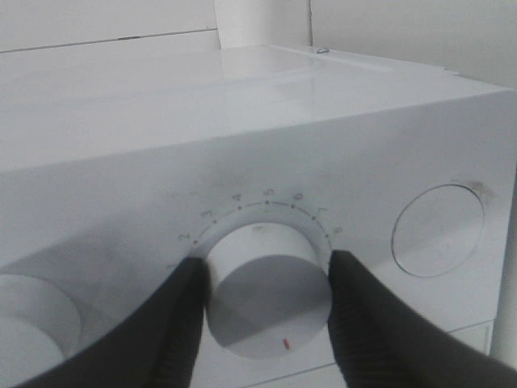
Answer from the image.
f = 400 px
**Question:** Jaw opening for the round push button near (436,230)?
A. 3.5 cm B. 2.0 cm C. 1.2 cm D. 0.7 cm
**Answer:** A

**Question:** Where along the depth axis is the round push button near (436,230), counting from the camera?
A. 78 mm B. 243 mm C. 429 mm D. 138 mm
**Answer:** D

